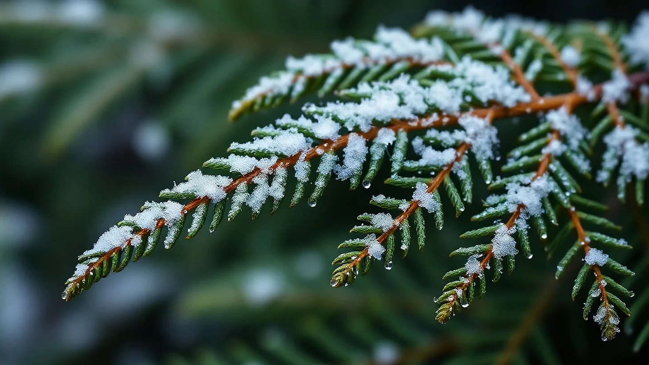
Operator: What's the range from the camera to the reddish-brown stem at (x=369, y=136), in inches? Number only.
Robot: 7.4
